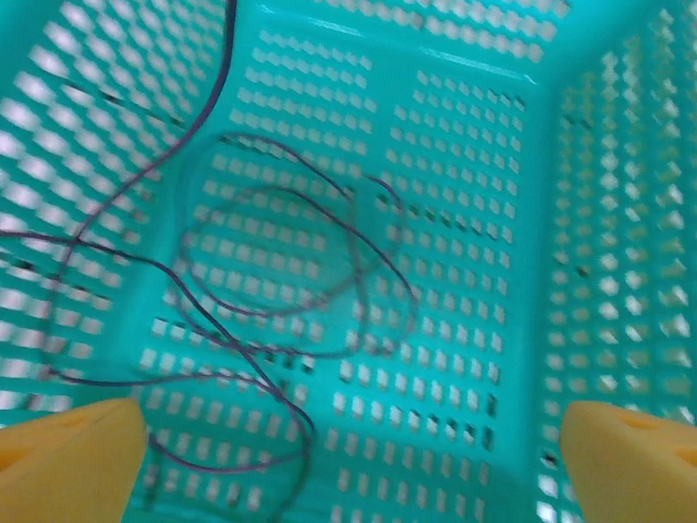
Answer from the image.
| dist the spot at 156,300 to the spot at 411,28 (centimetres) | 21.3 |
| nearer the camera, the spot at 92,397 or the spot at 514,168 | spot at 92,397 |
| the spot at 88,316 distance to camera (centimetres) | 18.0 |
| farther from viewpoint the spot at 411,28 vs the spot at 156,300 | spot at 411,28 |
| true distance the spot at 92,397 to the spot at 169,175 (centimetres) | 10.8 |
